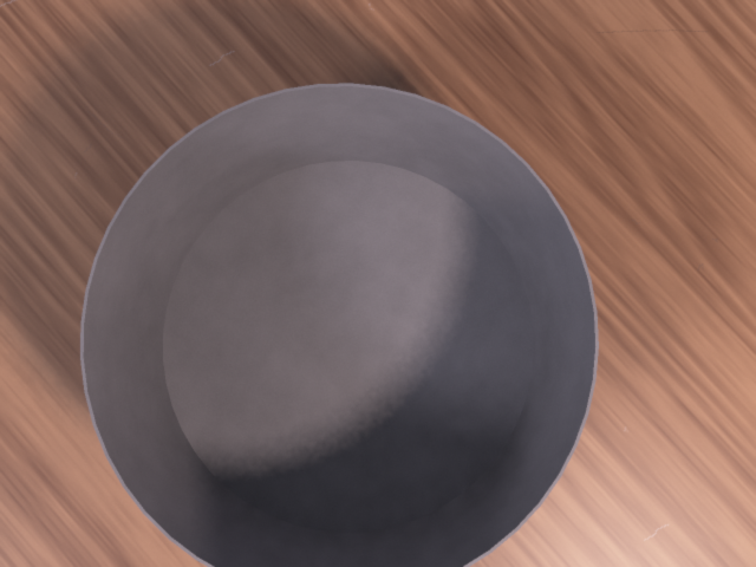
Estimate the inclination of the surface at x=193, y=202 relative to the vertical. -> 4°
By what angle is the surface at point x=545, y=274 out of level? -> 86°
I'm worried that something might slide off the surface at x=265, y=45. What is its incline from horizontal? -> 0°
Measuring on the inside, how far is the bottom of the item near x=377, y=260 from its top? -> 10.7 centimeters
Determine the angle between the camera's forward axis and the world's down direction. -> 6°
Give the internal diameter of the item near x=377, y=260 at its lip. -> 21.7 centimeters
